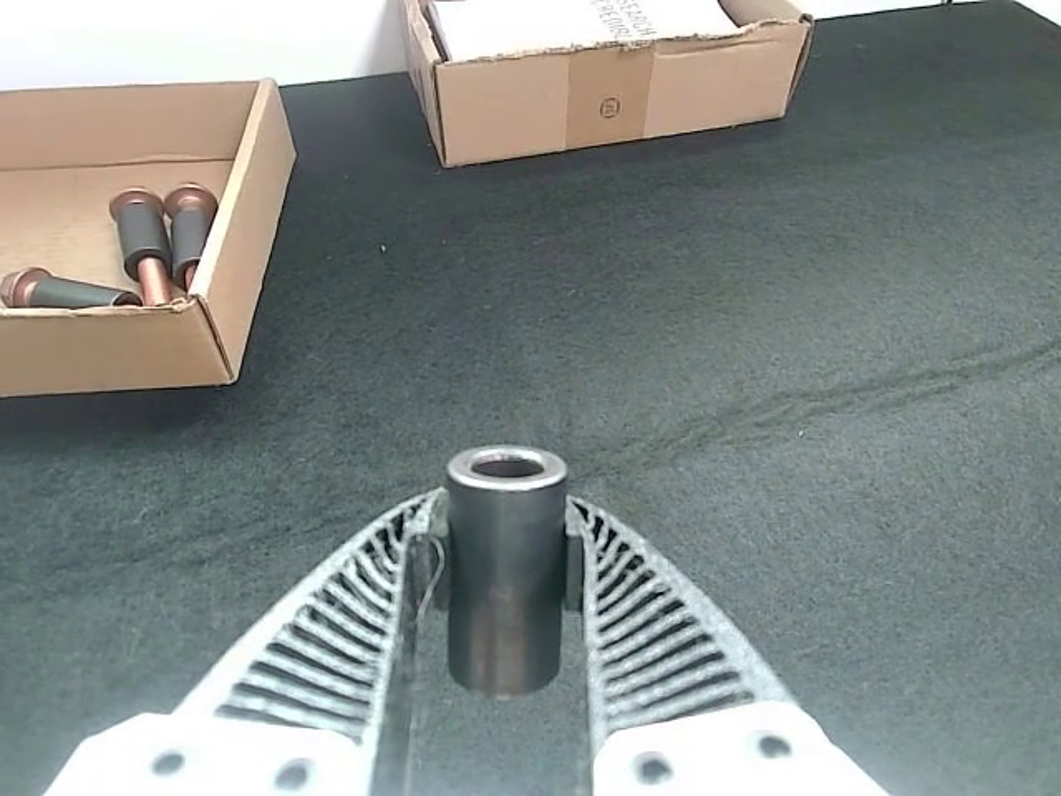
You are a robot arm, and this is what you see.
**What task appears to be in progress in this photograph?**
A gripper appears to be handling a metal sleeve, possibly as part of an assembly or sorting task.

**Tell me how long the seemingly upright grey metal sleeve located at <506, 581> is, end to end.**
I'd say 40 millimetres.

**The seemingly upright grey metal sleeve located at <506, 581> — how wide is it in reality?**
Looks like 18 millimetres.

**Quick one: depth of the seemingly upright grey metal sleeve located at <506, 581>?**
Looks like 117 millimetres.

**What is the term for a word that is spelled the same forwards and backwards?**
A palindrome

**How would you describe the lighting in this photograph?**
The scene is brightly lit, with the white areas appearing somewhat overexposed.

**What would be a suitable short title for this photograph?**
Gripper Holding a Metal Sleeve

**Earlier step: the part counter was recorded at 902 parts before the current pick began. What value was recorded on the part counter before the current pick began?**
902 parts

